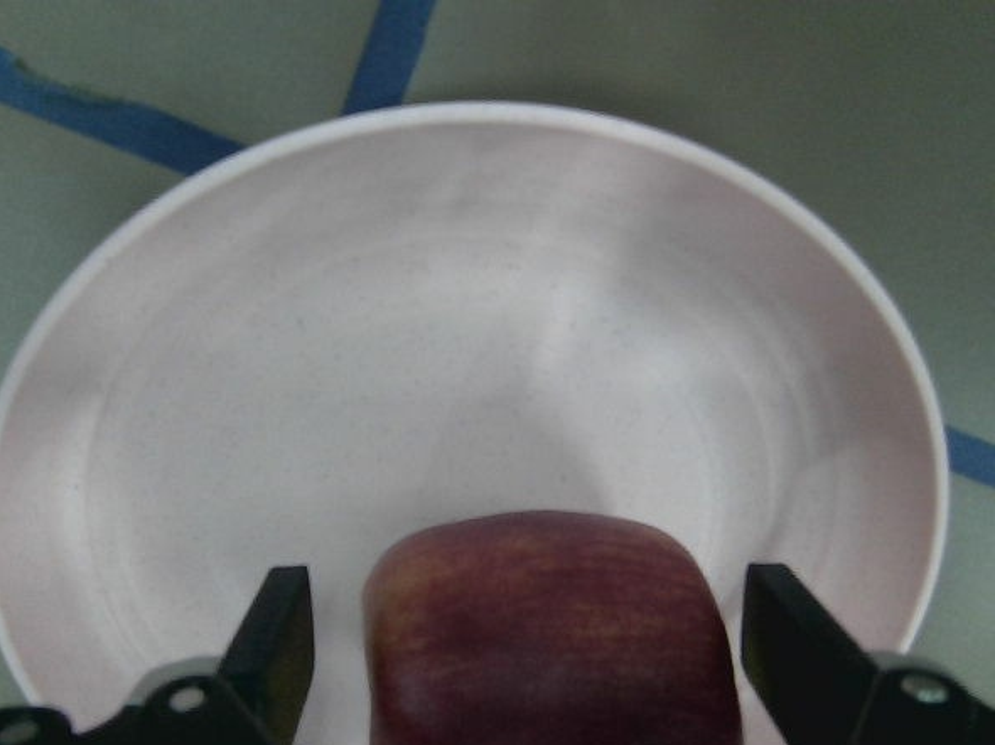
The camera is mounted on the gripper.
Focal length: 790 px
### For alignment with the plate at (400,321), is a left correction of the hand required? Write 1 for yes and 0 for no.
1

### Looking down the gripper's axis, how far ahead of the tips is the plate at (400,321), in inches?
Around 0.6 in.

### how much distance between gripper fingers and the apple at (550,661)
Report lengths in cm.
Around 3.6 cm.

